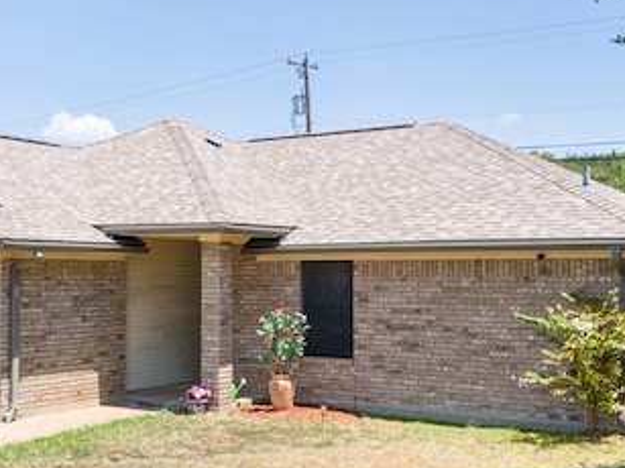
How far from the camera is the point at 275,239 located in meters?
14.3

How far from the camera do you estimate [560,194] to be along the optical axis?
13527mm

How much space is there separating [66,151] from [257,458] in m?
11.1

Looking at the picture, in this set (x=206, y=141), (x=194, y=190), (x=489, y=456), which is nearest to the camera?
(x=489, y=456)

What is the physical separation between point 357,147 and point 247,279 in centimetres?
496

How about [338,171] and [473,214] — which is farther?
[338,171]

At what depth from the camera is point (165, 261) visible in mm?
15888

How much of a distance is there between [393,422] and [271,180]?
6.95m

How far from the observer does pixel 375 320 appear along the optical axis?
44.4ft

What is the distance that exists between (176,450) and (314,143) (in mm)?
10160

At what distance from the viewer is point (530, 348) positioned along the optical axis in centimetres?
1236

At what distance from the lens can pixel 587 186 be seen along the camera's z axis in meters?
15.1

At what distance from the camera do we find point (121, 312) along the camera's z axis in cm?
1438

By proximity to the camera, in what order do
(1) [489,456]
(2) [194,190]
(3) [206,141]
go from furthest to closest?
(3) [206,141] > (2) [194,190] > (1) [489,456]

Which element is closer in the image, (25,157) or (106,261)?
(106,261)

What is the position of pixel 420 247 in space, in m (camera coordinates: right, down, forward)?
(1.72, 0.24, 12.70)

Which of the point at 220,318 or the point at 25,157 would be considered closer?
the point at 220,318

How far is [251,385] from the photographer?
47.2 ft

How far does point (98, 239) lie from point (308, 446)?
5.56 m

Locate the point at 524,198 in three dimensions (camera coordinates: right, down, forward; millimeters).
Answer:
(3580, -579, 13624)

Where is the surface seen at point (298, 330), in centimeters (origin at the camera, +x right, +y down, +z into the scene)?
(-27, 171, 1343)

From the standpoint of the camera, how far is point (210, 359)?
1334cm

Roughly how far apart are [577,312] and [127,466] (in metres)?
6.87
